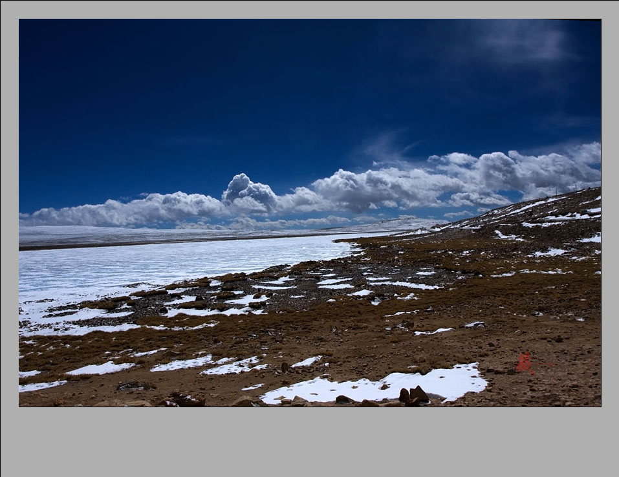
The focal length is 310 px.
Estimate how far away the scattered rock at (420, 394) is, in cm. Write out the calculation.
Edge pixels: (409, 396), (428, 396)
Real span ≈ 29.7 cm
Span in pixels = 428 − 409 = 19 px
Depth = focal length × real span / span in pixels = 310 × 29.7 / 19 = 484.6 cm
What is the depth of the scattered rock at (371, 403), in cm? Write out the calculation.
Edge pixels: (360, 404), (379, 404)
Real span ≈ 29.7 cm
Span in pixels = 379 − 360 = 19 px
Depth = focal length × real span / span in pixels = 310 × 29.7 / 19 = 484.6 cm
